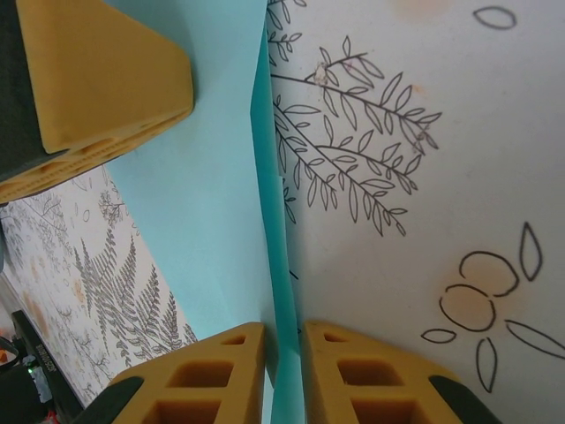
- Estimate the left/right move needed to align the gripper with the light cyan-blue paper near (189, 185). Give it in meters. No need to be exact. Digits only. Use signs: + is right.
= -0.03
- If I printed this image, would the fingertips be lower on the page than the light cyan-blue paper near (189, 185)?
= yes
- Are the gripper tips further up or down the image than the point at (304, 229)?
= down
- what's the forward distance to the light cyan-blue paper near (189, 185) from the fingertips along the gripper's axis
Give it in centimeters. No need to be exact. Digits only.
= 3
